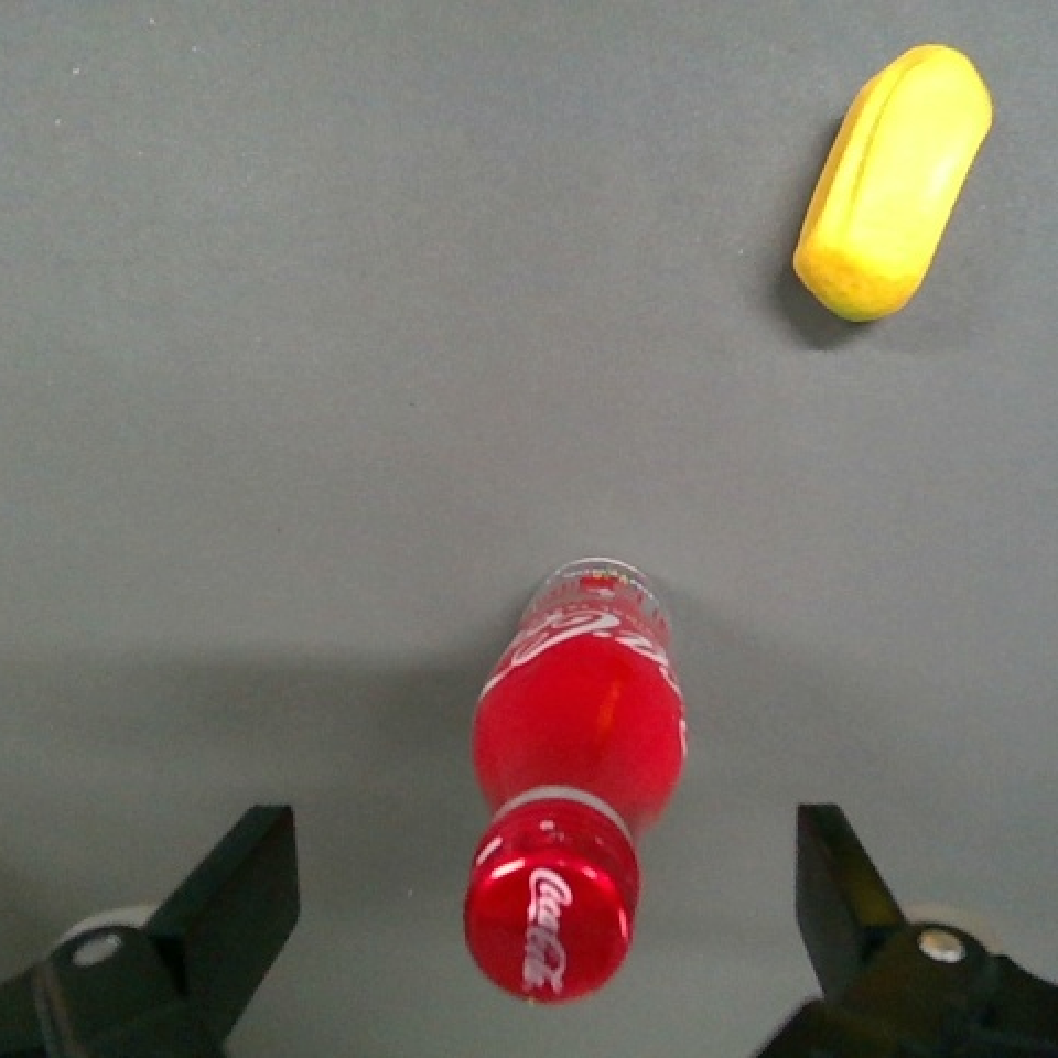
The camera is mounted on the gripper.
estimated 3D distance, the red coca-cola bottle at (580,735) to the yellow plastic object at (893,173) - 18.5 centimetres
